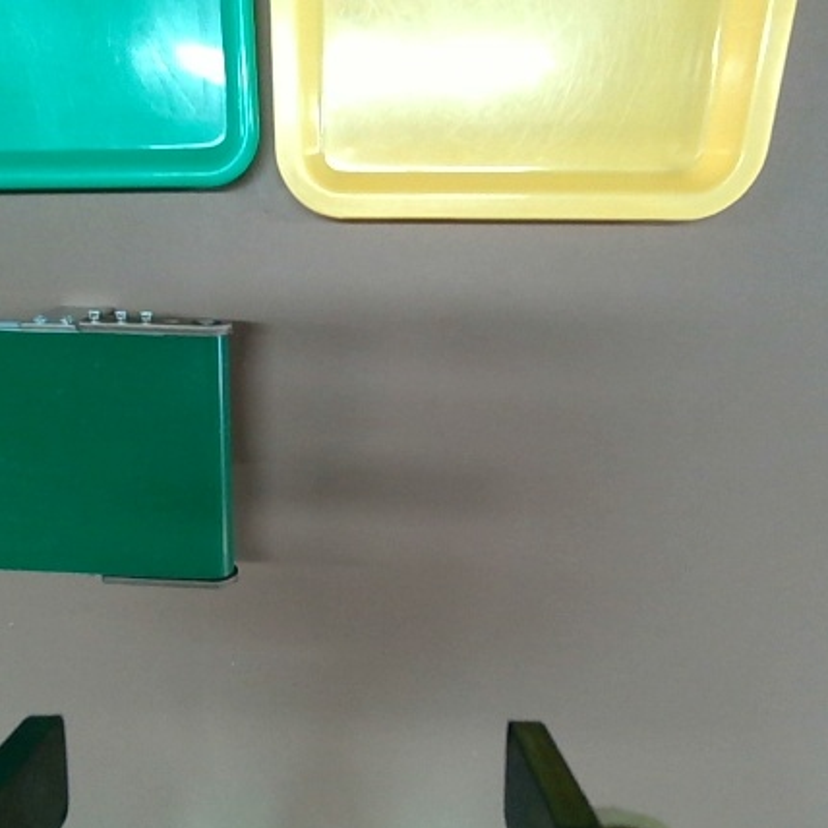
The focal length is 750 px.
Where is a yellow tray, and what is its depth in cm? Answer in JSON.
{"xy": [418, 107], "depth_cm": 42.1}
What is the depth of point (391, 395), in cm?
48.3
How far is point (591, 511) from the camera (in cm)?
50.5
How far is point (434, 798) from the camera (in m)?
0.60
